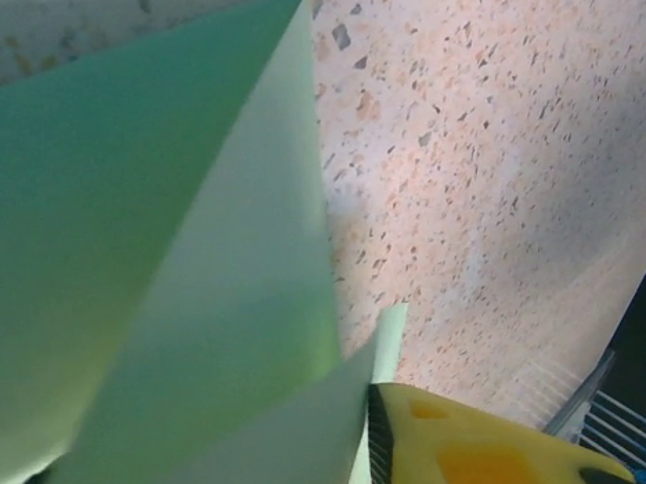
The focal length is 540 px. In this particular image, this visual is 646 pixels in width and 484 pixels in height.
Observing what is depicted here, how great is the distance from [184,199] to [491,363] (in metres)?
0.216

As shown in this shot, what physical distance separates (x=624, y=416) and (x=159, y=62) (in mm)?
746

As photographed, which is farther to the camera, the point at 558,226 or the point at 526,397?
the point at 526,397

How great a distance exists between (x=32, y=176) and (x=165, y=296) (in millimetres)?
25

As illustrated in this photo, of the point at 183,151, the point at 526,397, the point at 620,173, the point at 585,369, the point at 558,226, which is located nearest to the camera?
the point at 183,151

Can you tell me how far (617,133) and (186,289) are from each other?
21.9cm

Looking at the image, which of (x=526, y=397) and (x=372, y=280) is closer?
(x=372, y=280)

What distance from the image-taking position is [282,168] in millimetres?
86

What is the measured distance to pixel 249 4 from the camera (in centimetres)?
7.2

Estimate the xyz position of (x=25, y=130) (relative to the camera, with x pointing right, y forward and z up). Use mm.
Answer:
(-32, 56, 12)

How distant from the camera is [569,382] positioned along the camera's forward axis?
1.584ft

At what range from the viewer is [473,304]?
0.649 feet

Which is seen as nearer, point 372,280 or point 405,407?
point 405,407

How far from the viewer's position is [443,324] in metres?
0.185

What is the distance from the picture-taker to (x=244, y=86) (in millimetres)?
73

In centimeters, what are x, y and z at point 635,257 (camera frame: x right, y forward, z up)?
(25.4, 43.5, -1.3)

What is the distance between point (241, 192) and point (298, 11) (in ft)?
0.091

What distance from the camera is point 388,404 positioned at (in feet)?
0.260

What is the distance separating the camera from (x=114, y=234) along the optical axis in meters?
0.066

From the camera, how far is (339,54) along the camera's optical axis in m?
0.089

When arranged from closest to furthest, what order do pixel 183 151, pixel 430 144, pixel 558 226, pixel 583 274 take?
pixel 183 151 → pixel 430 144 → pixel 558 226 → pixel 583 274

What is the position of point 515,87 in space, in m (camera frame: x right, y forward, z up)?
(0.051, 0.140, 0.041)

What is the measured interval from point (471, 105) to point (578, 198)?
12.9 centimetres
